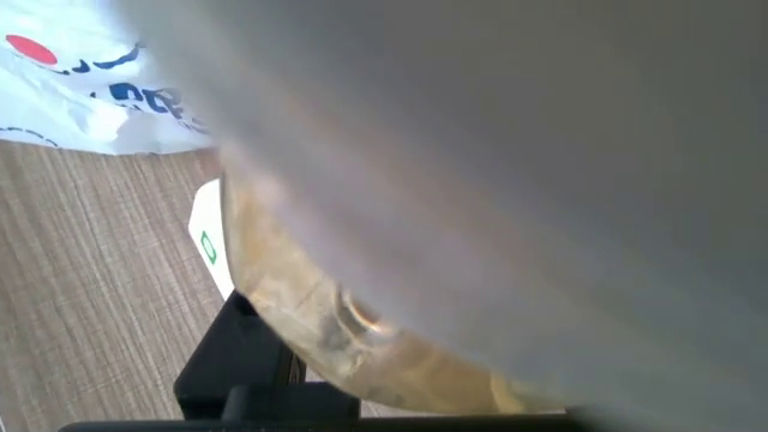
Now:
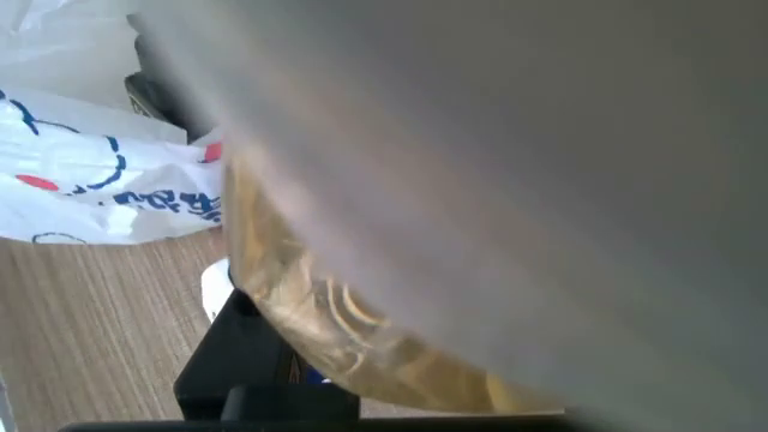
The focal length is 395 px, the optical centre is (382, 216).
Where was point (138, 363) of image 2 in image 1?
[115, 280]
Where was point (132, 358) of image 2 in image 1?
[108, 274]
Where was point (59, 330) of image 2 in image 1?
[23, 236]
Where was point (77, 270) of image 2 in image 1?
[44, 174]
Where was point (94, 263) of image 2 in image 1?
[65, 170]
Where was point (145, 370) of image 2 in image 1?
[123, 288]
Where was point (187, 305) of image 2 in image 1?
[171, 227]
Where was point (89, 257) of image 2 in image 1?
[59, 162]
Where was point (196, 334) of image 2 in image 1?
[179, 257]
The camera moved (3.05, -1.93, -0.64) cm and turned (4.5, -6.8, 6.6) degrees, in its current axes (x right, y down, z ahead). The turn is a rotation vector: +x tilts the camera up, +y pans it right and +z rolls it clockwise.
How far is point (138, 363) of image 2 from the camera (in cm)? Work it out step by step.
Same point in image 1: (115, 280)
Lens distortion: small
Corrected for the turn = (115, 280) rotated by (-4.5, 6.8, -6.6) degrees = (185, 333)
Parallax in x = 185 - 138 = 47 px
Pixels from centre = 185 - 382 = -197 px
Depth = (focal length * move right - pixels from centre * move ahead) / parallax = (395 * 3.05 - (-197) * (-0.64)) / 47 = (1204.75 - 126.08) / 47 = 1078.67 / 47 = 23.0 cm
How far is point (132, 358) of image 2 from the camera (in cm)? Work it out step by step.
Same point in image 1: (108, 274)
Lens distortion: small
Corrected for the turn = (108, 274) rotated by (-4.5, 6.8, -6.6) degrees = (178, 328)
Parallax in x = 178 - 132 = 46 px
Pixels from centre = 178 - 382 = -204 px
Depth = (focal length * move right - pixels from centre * move ahead) / parallax = (395 * 3.05 - (-204) * (-0.64)) / 46 = (1204.75 - 130.56) / 46 = 1074.19 / 46 = 23.4 cm
